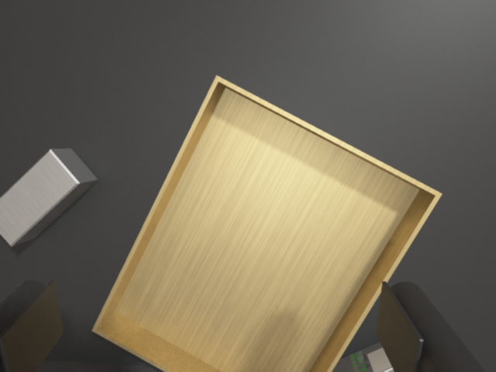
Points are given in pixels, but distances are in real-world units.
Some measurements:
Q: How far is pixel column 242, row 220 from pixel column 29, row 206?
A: 4.3 in
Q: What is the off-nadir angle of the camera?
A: 9°
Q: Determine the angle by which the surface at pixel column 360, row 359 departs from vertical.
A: 0°
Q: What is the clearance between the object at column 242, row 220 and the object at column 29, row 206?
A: 1.5 in
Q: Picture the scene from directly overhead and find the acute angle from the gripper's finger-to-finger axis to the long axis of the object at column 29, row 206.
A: 41°
